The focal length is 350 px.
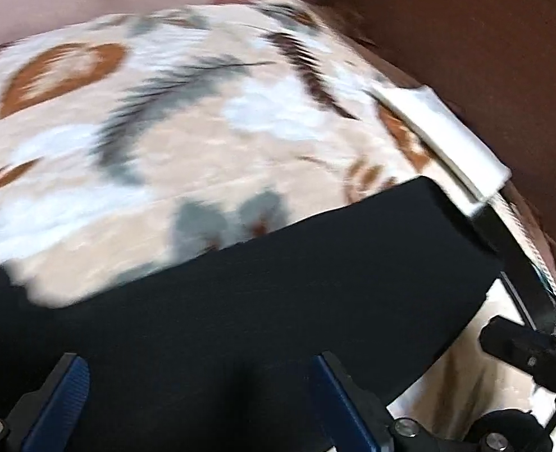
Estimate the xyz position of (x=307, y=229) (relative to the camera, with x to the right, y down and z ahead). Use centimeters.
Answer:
(1.8, 0.2, 20.8)

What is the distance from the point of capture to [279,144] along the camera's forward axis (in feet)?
0.903

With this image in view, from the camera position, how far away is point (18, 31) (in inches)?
12.82

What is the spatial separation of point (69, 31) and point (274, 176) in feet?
1.126

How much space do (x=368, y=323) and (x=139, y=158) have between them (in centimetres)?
18.4

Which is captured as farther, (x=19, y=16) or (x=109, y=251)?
(x=19, y=16)

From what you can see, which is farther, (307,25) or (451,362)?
(307,25)

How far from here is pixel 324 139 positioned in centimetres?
30.5

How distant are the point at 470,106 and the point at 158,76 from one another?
1.543ft

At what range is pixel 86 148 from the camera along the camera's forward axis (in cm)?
21.9

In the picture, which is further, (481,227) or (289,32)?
(289,32)

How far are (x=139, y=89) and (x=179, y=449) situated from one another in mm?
287

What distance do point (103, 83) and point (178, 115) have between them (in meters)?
0.088

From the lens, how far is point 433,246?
0.764ft

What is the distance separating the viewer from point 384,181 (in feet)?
1.001

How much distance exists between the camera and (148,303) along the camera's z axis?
146 millimetres

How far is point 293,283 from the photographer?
180 mm

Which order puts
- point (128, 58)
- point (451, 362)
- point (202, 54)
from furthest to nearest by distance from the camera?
point (202, 54) > point (128, 58) > point (451, 362)

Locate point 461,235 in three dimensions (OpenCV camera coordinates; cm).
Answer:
(14.9, 0.4, 25.1)

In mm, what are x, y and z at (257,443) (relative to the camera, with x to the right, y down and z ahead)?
(-5, 91, 126)

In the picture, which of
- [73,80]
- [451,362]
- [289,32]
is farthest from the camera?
[289,32]

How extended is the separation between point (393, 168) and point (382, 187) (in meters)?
0.039

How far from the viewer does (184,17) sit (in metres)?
0.423
